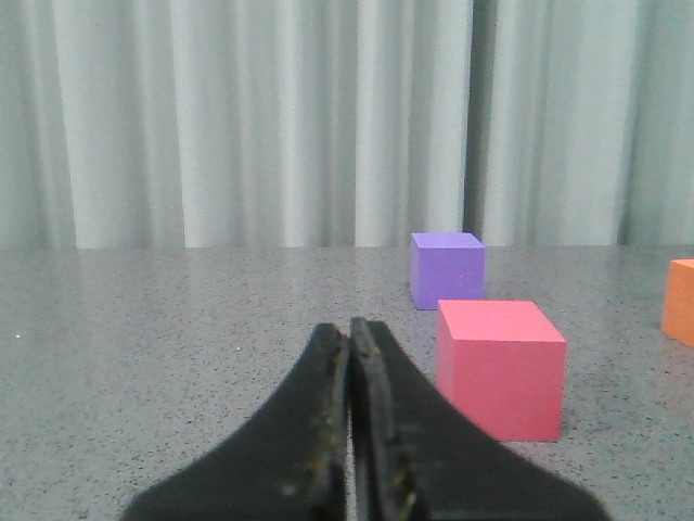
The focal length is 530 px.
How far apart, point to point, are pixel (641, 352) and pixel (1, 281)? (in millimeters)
From pixel (641, 352) to pixel (1, 281) it is 621 mm.
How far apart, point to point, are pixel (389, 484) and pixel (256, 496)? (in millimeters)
From pixel (389, 484) to pixel (256, 496) it is 21 mm.
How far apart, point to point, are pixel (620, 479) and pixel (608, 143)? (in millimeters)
From pixel (620, 479) to pixel (608, 143) it is 539 mm.
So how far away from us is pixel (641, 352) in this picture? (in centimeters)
Seen from the camera, pixel (641, 352) lies at a depth of 40.2 cm.
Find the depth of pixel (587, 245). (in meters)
The z-distance from the camera to pixel (587, 245) is 0.715 m.
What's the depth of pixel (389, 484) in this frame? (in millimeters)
Measured from the camera, pixel (389, 484) is 70 mm away.
